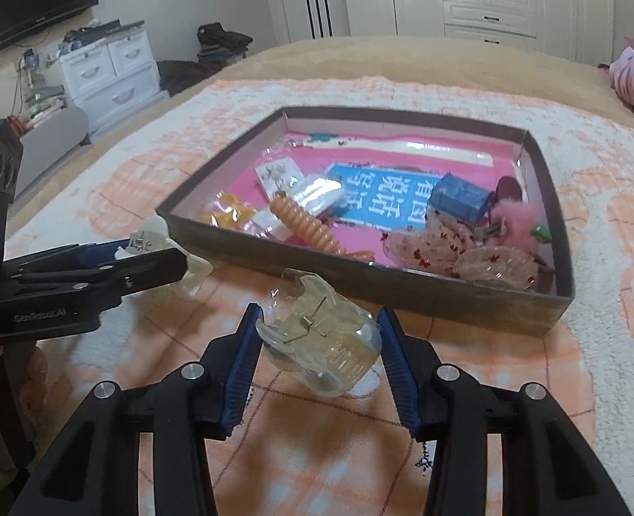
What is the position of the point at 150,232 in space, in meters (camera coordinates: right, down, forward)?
(-0.104, -0.015, 0.172)

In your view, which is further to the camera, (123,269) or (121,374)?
(121,374)

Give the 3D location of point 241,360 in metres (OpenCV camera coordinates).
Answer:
(-0.022, 0.031, 0.087)

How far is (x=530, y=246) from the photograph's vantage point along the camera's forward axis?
0.137m

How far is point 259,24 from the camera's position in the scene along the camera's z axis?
2419 mm

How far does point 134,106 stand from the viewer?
1213 millimetres

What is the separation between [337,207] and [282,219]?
6.2 centimetres

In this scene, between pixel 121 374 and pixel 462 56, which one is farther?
pixel 462 56

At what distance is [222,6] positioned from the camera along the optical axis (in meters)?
1.893

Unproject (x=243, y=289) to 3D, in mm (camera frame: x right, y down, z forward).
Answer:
(-50, 22, 208)

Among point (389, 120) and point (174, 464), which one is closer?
point (174, 464)

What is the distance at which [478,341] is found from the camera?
0.506 feet

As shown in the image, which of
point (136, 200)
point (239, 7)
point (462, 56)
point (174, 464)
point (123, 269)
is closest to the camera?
point (174, 464)

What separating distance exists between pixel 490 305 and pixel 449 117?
233 mm

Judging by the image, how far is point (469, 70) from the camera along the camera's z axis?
59.0cm

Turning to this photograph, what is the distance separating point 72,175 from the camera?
1.432ft

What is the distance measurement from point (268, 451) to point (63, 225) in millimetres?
392

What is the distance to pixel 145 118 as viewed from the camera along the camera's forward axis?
24.25 inches

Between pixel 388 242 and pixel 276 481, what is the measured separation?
13.3 cm

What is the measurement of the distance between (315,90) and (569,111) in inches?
19.32

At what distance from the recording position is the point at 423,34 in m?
1.866

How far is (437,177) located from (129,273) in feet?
0.840

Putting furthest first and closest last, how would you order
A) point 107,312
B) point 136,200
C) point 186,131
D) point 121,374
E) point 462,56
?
point 462,56
point 186,131
point 136,200
point 107,312
point 121,374
